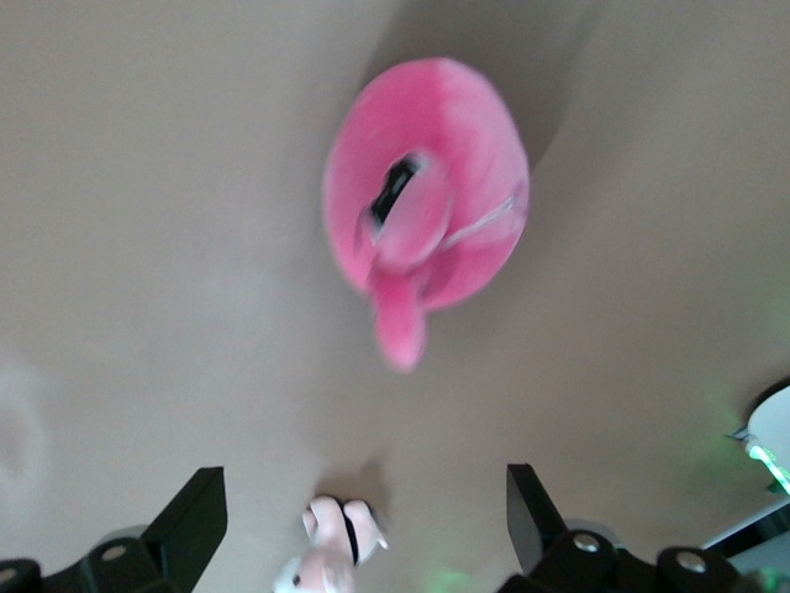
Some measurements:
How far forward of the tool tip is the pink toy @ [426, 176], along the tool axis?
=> 10.5 cm in the pointing direction.
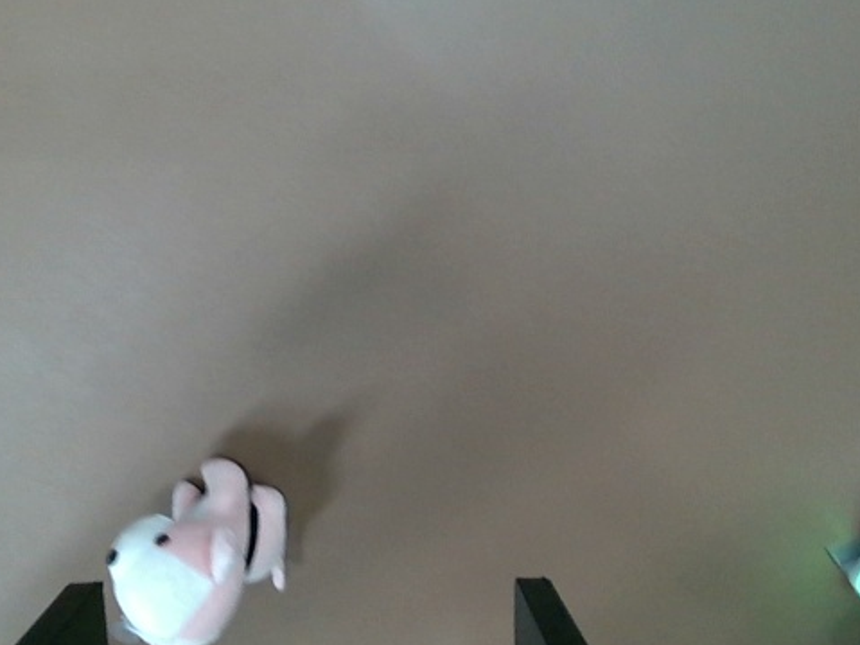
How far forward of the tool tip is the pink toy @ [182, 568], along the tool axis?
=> 36.8 cm in the pointing direction.
